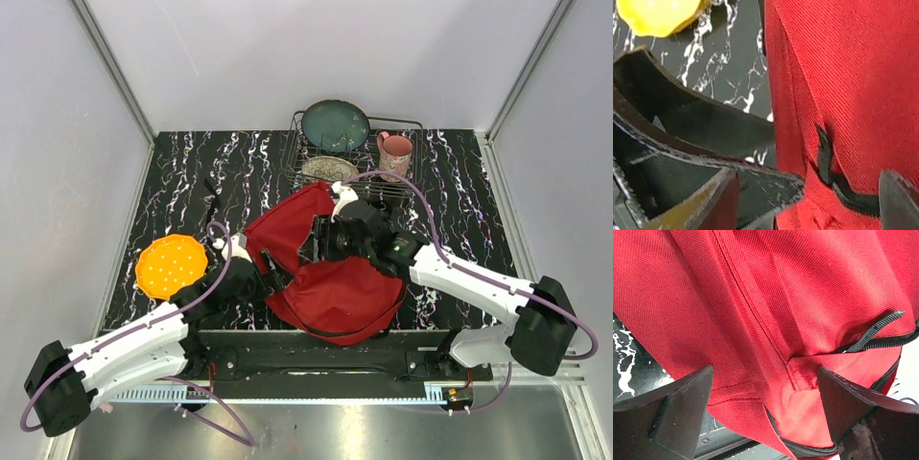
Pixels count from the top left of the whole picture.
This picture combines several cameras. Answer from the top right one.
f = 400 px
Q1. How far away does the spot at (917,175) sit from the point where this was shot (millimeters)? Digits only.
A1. 191

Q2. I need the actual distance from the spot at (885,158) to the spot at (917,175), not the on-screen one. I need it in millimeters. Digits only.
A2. 17

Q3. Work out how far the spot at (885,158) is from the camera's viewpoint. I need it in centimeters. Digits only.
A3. 19.7

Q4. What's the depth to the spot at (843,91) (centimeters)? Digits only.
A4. 20.5

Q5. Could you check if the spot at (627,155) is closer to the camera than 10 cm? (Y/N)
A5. N

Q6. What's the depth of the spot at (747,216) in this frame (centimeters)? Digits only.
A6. 21.6

